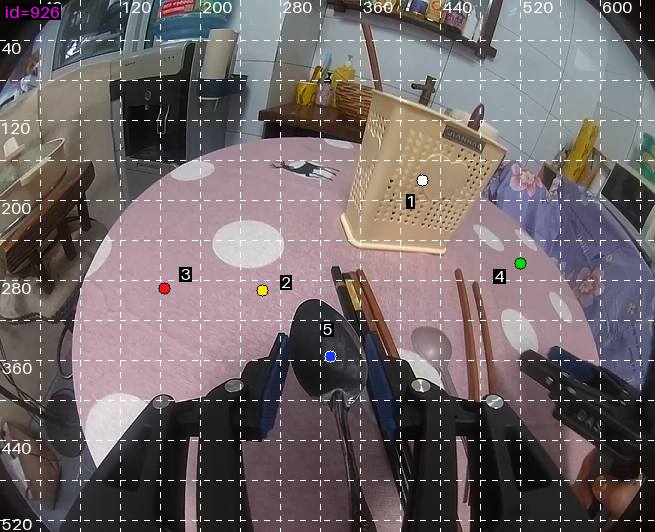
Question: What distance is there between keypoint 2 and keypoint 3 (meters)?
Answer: About 0.085 meters.

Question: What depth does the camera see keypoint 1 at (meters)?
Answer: About 0.208 meters.

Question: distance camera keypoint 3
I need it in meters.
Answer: About 0.174 meters.

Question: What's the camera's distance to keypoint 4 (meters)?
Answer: About 0.345 meters.

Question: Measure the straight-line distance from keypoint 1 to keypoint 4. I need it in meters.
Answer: About 0.293 meters.

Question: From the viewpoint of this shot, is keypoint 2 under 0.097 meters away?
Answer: No.

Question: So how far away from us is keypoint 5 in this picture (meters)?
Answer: About 0.103 meters.

